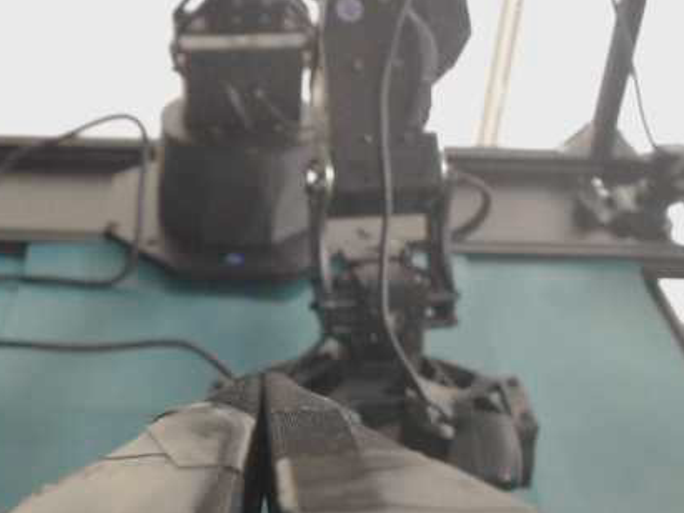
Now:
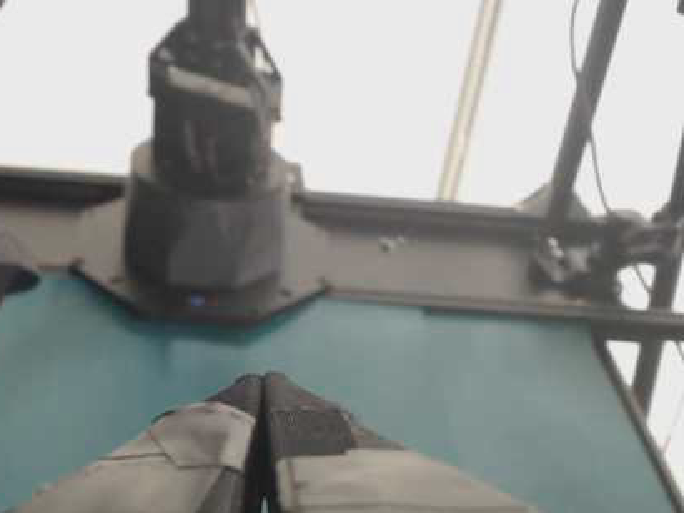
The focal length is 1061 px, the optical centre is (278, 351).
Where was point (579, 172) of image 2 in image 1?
[622, 108]
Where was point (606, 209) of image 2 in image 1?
[652, 144]
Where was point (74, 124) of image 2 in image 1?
[106, 95]
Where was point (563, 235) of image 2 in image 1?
[608, 174]
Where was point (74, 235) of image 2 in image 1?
[107, 200]
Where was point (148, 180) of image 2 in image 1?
[179, 141]
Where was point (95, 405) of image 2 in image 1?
[136, 366]
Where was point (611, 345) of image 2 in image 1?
[663, 283]
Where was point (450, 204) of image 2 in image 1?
[491, 149]
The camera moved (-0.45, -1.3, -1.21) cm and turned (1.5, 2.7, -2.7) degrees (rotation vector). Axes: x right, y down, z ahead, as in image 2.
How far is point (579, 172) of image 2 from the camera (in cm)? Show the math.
In image 1: (622, 108)
Lens distortion: small
With the camera's turn undone = (622, 108) rotated by (-1.5, -2.7, 2.7) degrees = (576, 155)
Parallax in y = 155 - 172 = -17 px
Pixels from centre = 155 - 351 = -196 px
Depth = (focal length * move down - pixels from centre * move ahead) / parallax = (1061 * (-1.3) - (-196) * (-1.21)) / (-17) = (-1379.3 - 237.16) / (-17) = -1616.46 / (-17) = 95.1 cm
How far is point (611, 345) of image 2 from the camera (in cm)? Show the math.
In image 1: (663, 283)
Lens distortion: small
With the camera's turn undone = (663, 283) rotated by (-1.5, -2.7, 2.7) degrees = (609, 328)
Parallax in y = 328 - 345 = -17 px
Pixels from centre = 328 - 351 = -23 px
Depth = (focal length * move down - pixels from centre * move ahead) / parallax = (1061 * (-1.3) - (-23) * (-1.21)) / (-17) = (-1379.3 - 27.83) / (-17) = -1407.13 / (-17) = 82.8 cm
